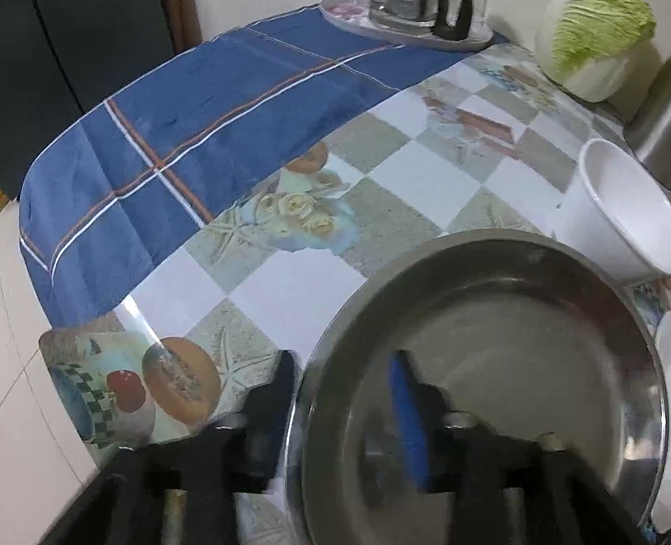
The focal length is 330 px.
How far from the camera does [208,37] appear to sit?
3.183 feet

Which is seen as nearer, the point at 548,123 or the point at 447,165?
the point at 447,165

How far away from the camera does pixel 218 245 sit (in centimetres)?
19.6

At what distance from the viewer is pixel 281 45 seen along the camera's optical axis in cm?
32.8

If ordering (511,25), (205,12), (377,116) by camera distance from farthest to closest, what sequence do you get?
(205,12) → (511,25) → (377,116)

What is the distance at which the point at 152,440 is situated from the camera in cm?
12.9

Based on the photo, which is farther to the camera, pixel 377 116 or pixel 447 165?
pixel 377 116

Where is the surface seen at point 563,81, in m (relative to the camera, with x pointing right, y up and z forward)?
(0.318, 0.269, 0.316)

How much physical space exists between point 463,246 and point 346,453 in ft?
0.381

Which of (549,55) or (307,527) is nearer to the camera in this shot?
(307,527)

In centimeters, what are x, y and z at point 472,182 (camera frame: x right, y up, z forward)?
(10.5, 6.9, 22.8)

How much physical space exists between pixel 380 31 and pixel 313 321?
0.385 metres

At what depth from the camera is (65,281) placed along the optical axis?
17.8 cm

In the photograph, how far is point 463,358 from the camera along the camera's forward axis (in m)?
0.162

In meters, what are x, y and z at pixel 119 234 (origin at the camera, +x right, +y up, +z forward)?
(-0.155, 0.027, 0.197)

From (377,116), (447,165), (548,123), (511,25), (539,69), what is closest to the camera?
(447,165)

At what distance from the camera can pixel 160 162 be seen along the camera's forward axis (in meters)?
0.232

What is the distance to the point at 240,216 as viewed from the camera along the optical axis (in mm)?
207

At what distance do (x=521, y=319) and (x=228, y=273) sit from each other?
0.577 feet

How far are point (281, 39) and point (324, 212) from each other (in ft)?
0.965

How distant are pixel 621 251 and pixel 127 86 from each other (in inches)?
20.26

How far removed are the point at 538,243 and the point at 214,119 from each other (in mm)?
270

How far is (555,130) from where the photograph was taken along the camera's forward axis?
27.8 cm
